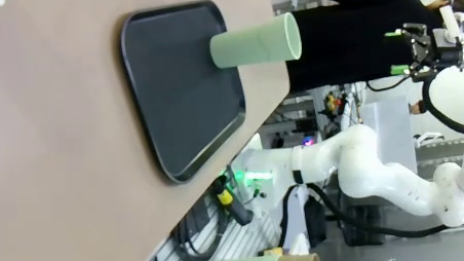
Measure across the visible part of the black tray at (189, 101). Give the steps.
Actual size ~ 26.2 cm
Edge pixels: (164, 8), (206, 159)
Size in pixels = sqrt((206 - 164)**2 + (159 - 8)**2) = 157 px
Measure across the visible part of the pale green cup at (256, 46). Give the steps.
Actual size ~ 17.0 cm
Edge pixels: (214, 60), (299, 34)
Size in pixels = sqrt((299 - 214)**2 + (60 - 34)**2) = 89 px
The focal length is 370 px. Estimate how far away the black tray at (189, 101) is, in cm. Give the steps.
Depth = focal length * actual size / size in pixels = 370 * 26.2 / 157 = 61.7 cm
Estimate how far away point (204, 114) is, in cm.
65.6
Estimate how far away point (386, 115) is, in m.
2.509
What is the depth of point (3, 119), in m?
0.294
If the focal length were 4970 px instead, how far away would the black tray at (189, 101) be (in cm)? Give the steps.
Depth = focal length * actual size / size in pixels = 4970 * 26.2 / 157 = 829.4 cm
